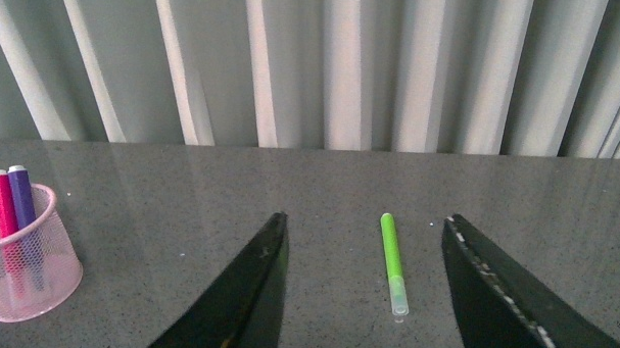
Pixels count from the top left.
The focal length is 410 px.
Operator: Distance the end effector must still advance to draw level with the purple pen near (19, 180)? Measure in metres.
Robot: 0.234
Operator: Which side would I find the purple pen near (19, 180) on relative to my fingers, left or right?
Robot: left
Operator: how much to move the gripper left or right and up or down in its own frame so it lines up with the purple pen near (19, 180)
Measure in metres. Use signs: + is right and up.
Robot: [-0.300, -0.160]
